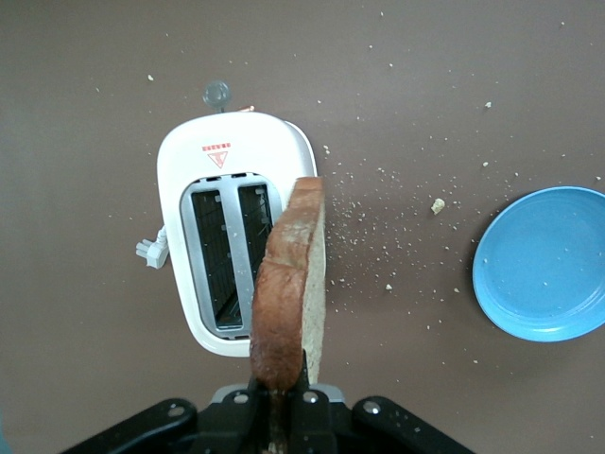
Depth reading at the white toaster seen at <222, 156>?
30.1 centimetres

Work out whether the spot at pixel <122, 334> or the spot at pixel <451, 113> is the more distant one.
The spot at pixel <122, 334>

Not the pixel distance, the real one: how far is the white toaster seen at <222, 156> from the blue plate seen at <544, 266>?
41.8 centimetres

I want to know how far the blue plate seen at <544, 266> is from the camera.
46.2 centimetres

